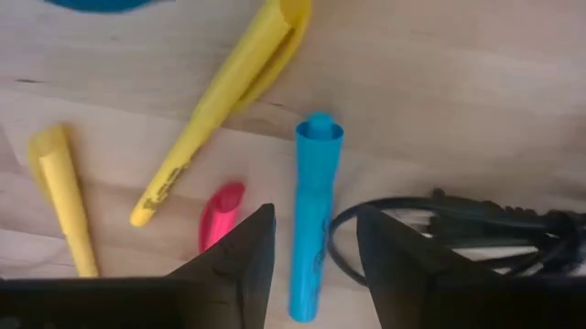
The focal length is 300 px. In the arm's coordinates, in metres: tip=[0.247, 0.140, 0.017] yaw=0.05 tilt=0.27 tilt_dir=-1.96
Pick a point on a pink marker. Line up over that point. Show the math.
Pink marker: at (222, 206)
Going straight down, the gripper lands at: (320, 196)
Error right in the picture: about -0.043 m
Error up in the picture: about -0.015 m
Picture right, in the arm's axes = (cos(yaw), sin(yaw)) = (cos(0.05), sin(0.05)) = (0.999, 0.050)
Picture up, in the arm's axes = (-sin(yaw), cos(yaw)) = (-0.050, 0.999)
Move = error right * picture right + error up * picture up = -0.043 * (0.999, 0.050) + (-0.015) * (-0.050, 0.999) = (-0.042, -0.017) m
Goal = tip + move = (0.247, 0.140) + (-0.042, -0.017) = (0.205, 0.123) m
Distance to move = sqrt((-0.042)^2 + (-0.017)^2) = 0.045 m
Already lined up (within 0.02 m)? 0.045 >= 0.02, so no
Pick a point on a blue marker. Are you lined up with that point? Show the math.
Blue marker: at (320, 133)
Going straight down, the gripper lands at: (320, 196)
Error right in the picture: about -0.001 m
Error up in the picture: about 0.026 m
Picture right, in the arm's axes = (cos(yaw), sin(yaw)) = (cos(0.05), sin(0.05)) = (0.999, 0.050)
Picture up, in the arm's axes = (-sin(yaw), cos(yaw)) = (-0.050, 0.999)
Move = error right * picture right + error up * picture up = -0.001 * (0.999, 0.050) + 0.026 * (-0.050, 0.999) = (-0.002, 0.026) m
Goal = tip + move = (0.247, 0.140) + (-0.002, 0.026) = (0.245, 0.166) m
Distance to move = sqrt((-0.002)^2 + 0.026^2) = 0.026 m
Lined up (within 0.02 m)? 0.026 >= 0.02, so no
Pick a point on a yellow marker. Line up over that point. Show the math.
Yellow marker: at (259, 58)
Going straight down, the gripper lands at: (320, 196)
Error right in the picture: about -0.022 m
Error up in the picture: about 0.051 m
Picture right, in the arm's axes = (cos(yaw), sin(yaw)) = (cos(0.05), sin(0.05)) = (0.999, 0.050)
Picture up, in the arm's axes = (-sin(yaw), cos(yaw)) = (-0.050, 0.999)
Move = error right * picture right + error up * picture up = -0.022 * (0.999, 0.050) + 0.051 * (-0.050, 0.999) = (-0.025, 0.050) m
Goal = tip + move = (0.247, 0.140) + (-0.025, 0.050) = (0.222, 0.190) m
Distance to move = sqrt((-0.025)^2 + 0.050^2) = 0.056 m
Already lined up (within 0.02 m)? 0.056 >= 0.02, so no
